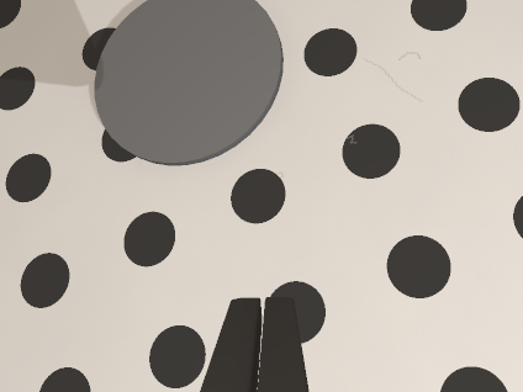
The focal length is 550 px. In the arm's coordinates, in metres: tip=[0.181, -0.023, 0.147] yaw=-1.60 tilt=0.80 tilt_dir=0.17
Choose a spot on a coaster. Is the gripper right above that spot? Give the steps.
Coaster: pixel (189, 74)
Spot straight below the gripper: (326, 324)
Error right in the image ≈ -0.055 m
Error up in the image ≈ 0.106 m
Image right, in the arm's axes = (cos(yaw), sin(yaw)) = (cos(-1.60), sin(-1.60)) = (-0.029, -1.000)
Image up, in the arm's axes = (-sin(yaw), cos(yaw)) = (1.000, -0.029)
Move = error right × image right + error up × image up = -0.055 × (-0.029, -1.000) + 0.106 × (1.000, -0.029) = (0.108, 0.052) m
Goal = tip + move = (0.181, -0.023) + (0.108, 0.052) = (0.289, 0.029) m
Length of the move = √(0.108² + 0.052²) = 0.120 m
Lined up (within 0.02 m)? 0.120 ≥ 0.02, so no
